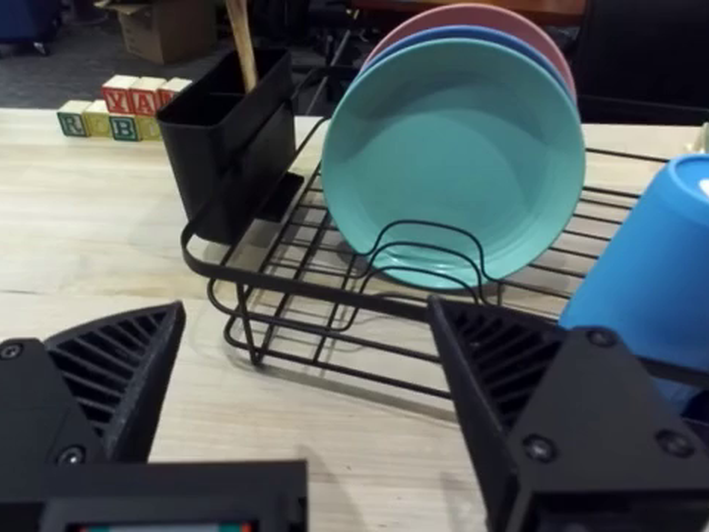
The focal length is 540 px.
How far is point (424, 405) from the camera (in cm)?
33.3
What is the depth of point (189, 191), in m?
0.377
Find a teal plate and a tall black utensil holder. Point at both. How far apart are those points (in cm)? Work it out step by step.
Teal plate: at (455, 148), depth ≈ 38.1 cm
Tall black utensil holder: at (228, 127), depth ≈ 35.2 cm
Offset across the image ≈ 15.7 cm
Depth offset = 38.1 − 35.2 = 2.9 cm
Straight-line distance = √(offset across the image² + depth offset²) = √(15.7² + 2.9²) = 16.0 cm
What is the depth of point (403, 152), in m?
0.393
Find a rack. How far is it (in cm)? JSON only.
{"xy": [300, 290], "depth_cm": 28.3}
